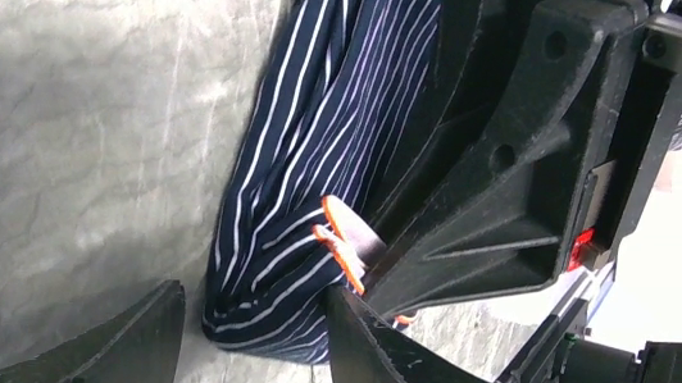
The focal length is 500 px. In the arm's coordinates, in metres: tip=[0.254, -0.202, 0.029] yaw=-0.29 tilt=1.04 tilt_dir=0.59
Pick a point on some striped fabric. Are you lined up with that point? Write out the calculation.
Striped fabric: pixel (341, 86)
Where the gripper would land, going straight down: (214, 283)
Gap right in the picture ~ 0.047 m
Gap up in the picture ~ 0.064 m
Picture right, in the arm's axes = (cos(yaw), sin(yaw)) = (cos(-0.29), sin(-0.29)) = (0.958, -0.286)
Picture up, in the arm's axes = (-sin(yaw), cos(yaw)) = (0.286, 0.958)
Move = gap right * picture right + gap up * picture up = 0.047 * (0.958, -0.286) + 0.064 * (0.286, 0.958) = (0.063, 0.048) m
Target = tip + move = (0.254, -0.202) + (0.063, 0.048) = (0.317, -0.154) m
Distance to move = sqrt(0.063**2 + 0.048**2) = 0.079 m
Lined up (within 0.02 m)? 0.079 >= 0.02, so no
